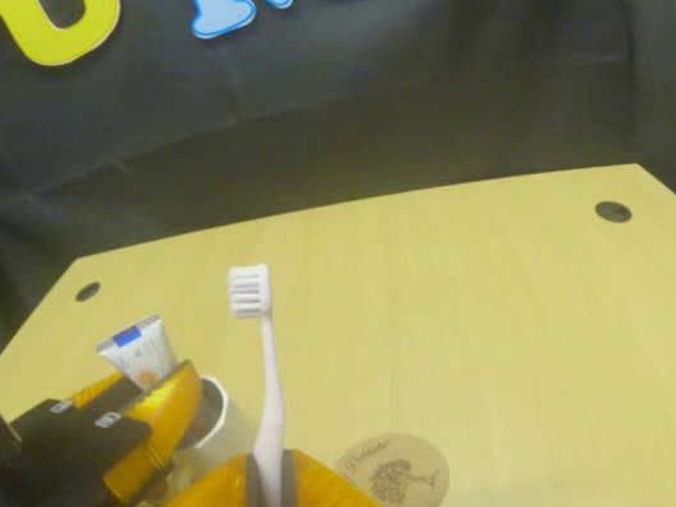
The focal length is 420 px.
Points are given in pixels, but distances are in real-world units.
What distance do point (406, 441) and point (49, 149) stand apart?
2.991 ft

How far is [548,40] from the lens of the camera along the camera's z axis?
1.572 feet

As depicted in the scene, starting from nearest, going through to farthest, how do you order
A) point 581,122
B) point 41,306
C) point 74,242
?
point 581,122, point 41,306, point 74,242

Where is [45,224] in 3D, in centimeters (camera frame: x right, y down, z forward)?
(-71.5, -9.8, 82.3)

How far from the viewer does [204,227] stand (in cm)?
81.2

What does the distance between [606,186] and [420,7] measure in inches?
16.42

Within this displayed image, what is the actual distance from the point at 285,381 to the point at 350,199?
1.413 feet

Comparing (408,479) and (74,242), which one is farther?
(74,242)

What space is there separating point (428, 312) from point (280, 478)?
330 mm

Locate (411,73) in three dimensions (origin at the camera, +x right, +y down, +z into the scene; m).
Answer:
(0.122, -0.309, 0.560)

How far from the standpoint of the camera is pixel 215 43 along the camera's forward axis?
570 millimetres

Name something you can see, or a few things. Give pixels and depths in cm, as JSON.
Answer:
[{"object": "toothbrush", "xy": [274, 415], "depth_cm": 14.5}, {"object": "desktop", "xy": [597, 414], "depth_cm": 27.1}, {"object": "round coaster", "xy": [395, 477], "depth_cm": 27.0}]

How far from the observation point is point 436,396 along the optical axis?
0.333m

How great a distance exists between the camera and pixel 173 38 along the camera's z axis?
0.569m

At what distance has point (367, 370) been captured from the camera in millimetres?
377

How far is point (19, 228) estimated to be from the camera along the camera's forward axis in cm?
82.6

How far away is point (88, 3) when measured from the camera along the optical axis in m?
0.516

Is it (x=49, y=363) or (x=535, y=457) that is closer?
(x=535, y=457)
